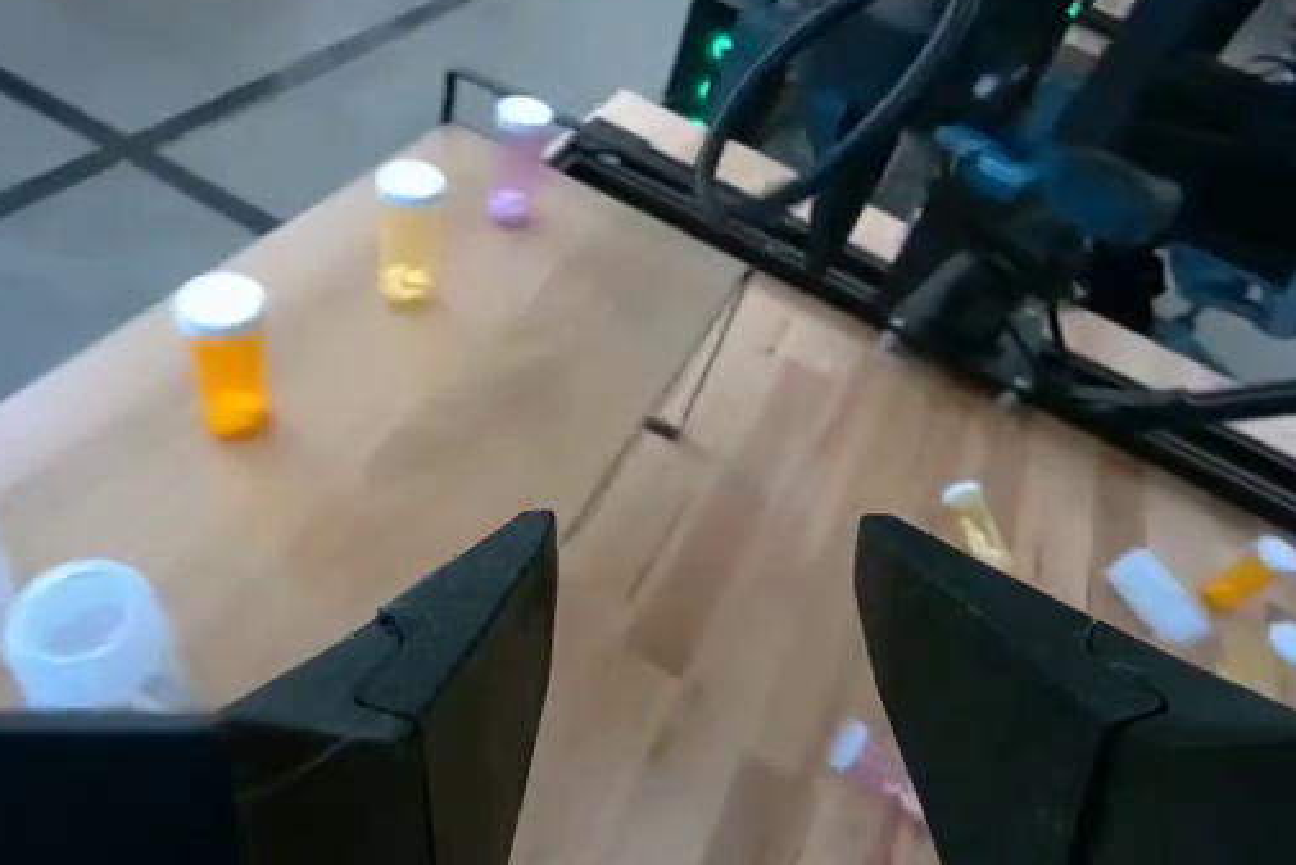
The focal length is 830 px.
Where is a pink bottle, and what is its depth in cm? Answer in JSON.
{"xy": [524, 119], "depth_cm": 39.8}
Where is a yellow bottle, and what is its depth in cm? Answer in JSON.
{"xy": [216, 301], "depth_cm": 27.0}
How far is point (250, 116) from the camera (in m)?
2.14
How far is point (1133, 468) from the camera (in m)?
0.67
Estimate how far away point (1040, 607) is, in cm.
7.8
